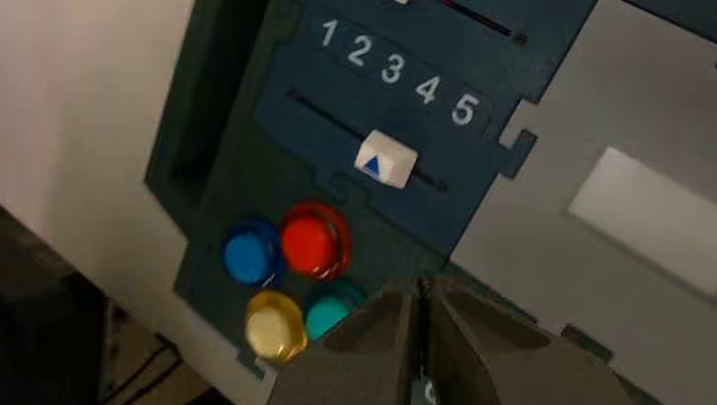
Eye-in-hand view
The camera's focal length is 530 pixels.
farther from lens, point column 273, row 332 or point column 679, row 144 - Point column 273, row 332.
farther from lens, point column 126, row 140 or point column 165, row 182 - Point column 126, row 140.
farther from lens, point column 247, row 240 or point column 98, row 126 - Point column 98, row 126.
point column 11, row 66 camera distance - 44.5 centimetres.
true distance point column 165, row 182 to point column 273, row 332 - 8.8 centimetres.
